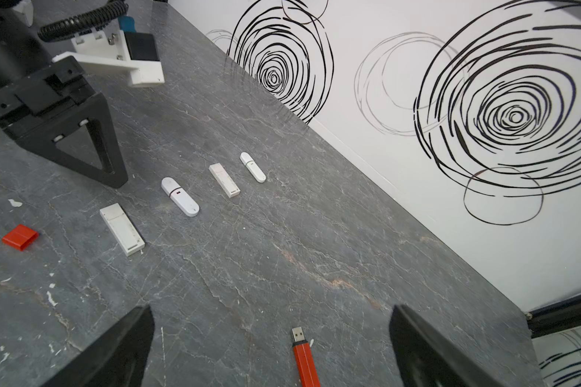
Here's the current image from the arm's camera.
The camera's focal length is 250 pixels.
The gripper tips — how far from the red USB drive near (304, 366), in cm? Answer in JSON.
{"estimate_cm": 19.5}
